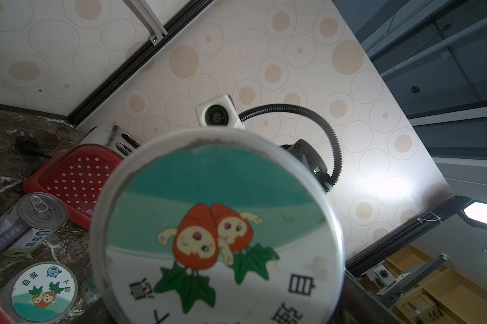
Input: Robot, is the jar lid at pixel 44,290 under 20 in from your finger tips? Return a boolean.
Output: True
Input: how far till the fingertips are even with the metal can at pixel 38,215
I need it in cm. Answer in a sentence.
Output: Along the tool axis, the metal can at pixel 38,215 sits beyond the tool tip by 20.5 cm.
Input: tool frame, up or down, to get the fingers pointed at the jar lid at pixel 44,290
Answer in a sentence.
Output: To aim directly at the jar lid at pixel 44,290, the end effector must shift, in its own frame, down.
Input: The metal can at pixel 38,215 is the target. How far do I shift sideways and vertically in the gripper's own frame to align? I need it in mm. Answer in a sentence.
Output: The sideways and vertical offset from the gripper's axis to the metal can at pixel 38,215 is 341 mm to the left and 127 mm down.
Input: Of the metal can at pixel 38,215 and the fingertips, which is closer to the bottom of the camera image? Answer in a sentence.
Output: The fingertips are closer to the bottom edge than the metal can at pixel 38,215.
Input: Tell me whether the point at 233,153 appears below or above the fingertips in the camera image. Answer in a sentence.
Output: In the camera image, the point at 233,153 is above the fingertips.
